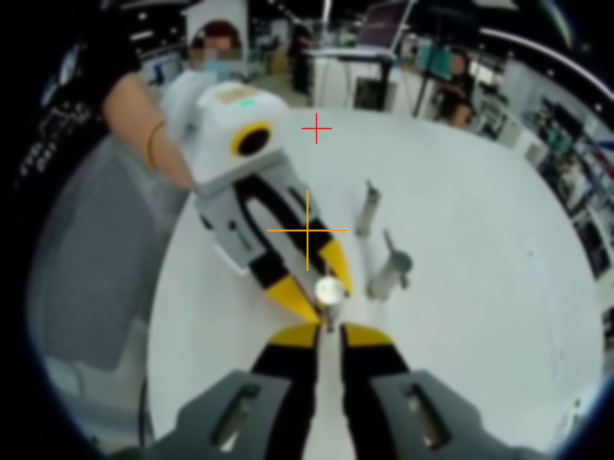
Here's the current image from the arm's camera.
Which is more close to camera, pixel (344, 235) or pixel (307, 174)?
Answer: Of pixel (344, 235) and pixel (307, 174), the camera is closer to pixel (344, 235).
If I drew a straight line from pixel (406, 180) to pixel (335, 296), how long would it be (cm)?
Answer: The distance separating pixel (406, 180) and pixel (335, 296) is roughly 25.0 centimetres.
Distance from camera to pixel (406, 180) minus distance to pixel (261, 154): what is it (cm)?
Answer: Taking pixel (261, 154) as the reference, pixel (406, 180) is farther away by 16.8 centimetres.
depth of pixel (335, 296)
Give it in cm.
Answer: The picture puts pixel (335, 296) at a depth of 12.2 centimetres.
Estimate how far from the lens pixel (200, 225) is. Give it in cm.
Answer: The distance from the camera to pixel (200, 225) is 23.2 centimetres.
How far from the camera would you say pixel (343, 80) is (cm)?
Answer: In camera coordinates, pixel (343, 80) has a depth of 147.7 centimetres.
